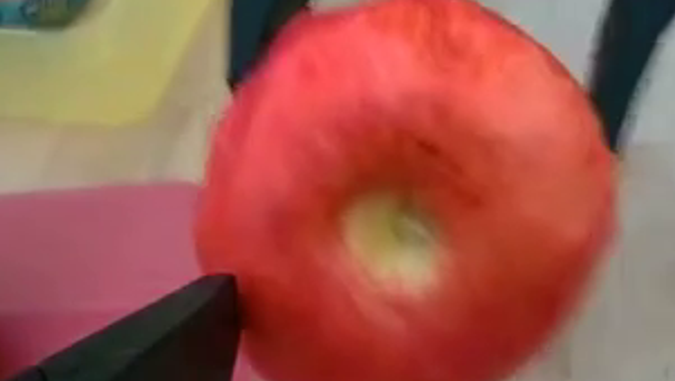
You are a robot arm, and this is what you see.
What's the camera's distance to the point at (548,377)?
Roughly 24.6 cm.
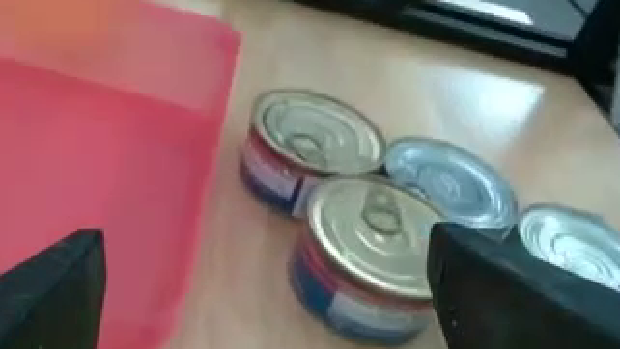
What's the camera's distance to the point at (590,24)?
Roughly 67.7 cm.
